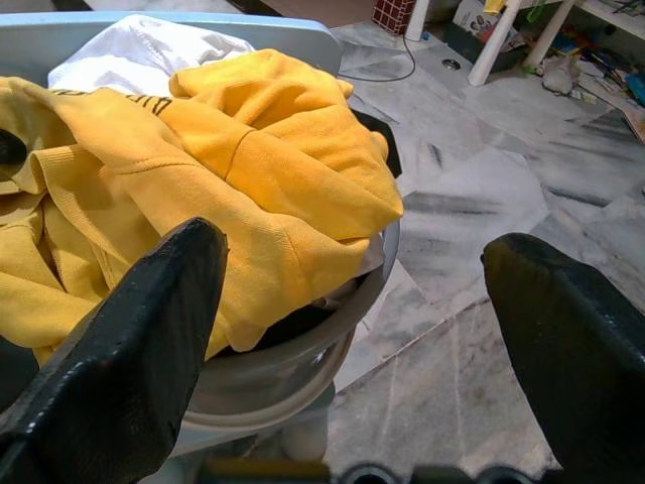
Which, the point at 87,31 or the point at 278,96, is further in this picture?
the point at 87,31

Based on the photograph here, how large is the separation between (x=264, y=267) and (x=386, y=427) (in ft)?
2.377

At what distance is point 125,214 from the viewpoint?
0.242 m

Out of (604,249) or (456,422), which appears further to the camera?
(604,249)

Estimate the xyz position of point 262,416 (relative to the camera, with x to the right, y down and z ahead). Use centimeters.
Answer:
(-5.1, 14.8, 34.7)

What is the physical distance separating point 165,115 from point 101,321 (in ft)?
0.743

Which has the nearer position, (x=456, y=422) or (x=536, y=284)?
(x=536, y=284)

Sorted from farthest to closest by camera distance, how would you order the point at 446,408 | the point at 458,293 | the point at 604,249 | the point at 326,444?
the point at 604,249 > the point at 458,293 > the point at 446,408 > the point at 326,444

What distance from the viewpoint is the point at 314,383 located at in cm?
37.5

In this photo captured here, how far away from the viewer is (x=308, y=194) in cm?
23.8

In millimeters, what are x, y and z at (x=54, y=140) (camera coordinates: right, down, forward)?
(-169, -64, 255)

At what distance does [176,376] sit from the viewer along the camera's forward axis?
0.236 feet

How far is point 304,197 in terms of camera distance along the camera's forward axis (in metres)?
0.238

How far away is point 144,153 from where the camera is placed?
225 mm

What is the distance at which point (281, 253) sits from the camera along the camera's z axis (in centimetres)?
22.1

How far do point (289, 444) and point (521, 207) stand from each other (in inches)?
37.58

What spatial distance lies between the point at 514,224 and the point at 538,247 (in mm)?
1227

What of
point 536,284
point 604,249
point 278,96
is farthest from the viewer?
point 604,249

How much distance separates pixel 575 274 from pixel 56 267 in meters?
0.260

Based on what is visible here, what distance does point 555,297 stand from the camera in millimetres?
73

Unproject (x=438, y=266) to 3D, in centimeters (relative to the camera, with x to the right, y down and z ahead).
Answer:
(30.7, 6.5, 107.5)

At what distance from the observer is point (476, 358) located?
941mm

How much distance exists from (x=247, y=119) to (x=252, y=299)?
0.121 meters
